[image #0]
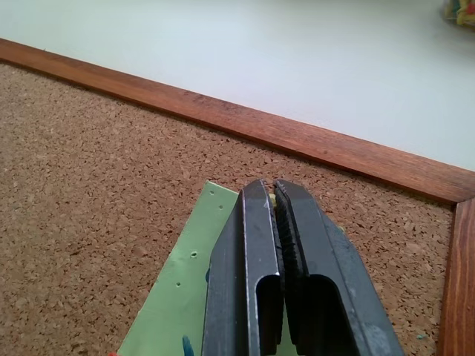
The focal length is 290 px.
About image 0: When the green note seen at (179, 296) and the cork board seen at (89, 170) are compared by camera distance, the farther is the cork board.
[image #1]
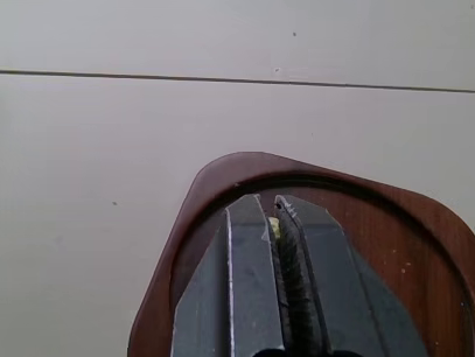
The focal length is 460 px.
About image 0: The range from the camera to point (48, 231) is eleven centimetres.
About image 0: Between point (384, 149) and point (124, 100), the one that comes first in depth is point (384, 149).
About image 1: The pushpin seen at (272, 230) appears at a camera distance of eight centimetres.
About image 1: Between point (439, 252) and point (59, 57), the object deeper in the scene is point (59, 57).
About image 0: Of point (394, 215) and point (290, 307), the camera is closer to point (290, 307).
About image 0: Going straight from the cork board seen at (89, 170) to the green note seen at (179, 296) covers seven centimetres.
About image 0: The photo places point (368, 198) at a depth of eleven centimetres.
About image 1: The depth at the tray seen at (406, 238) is fifteen centimetres.
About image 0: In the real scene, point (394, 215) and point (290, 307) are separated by seven centimetres, point to point.
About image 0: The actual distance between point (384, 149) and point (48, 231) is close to fourteen centimetres.
